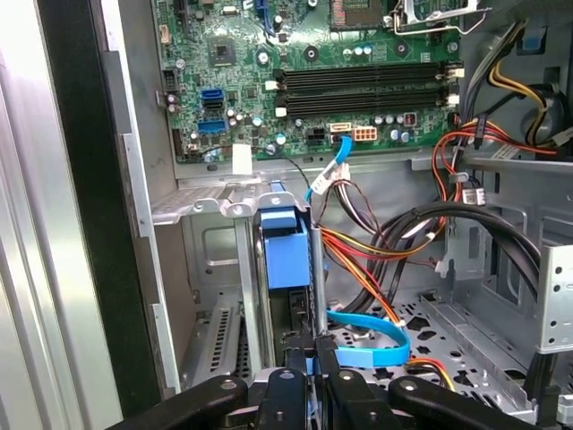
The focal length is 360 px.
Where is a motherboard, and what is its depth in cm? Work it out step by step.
Location: (277, 76)
Endpoints: (164, 81), (456, 81)
Size in pixels = 456 - 164 = 292 px
Physical size ≈ 24.2 cm
Depth = focal length × physical size / size in pixels = 360 × 24.2 / 292 = 29.8 cm
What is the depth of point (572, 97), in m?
0.317
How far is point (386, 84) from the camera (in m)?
0.293
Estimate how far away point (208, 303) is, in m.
0.338
